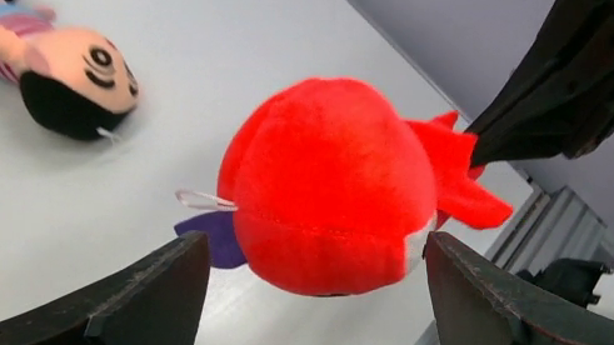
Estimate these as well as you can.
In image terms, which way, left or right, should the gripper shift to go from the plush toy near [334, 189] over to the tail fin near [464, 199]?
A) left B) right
B
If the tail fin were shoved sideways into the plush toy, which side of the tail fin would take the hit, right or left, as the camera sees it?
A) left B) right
A
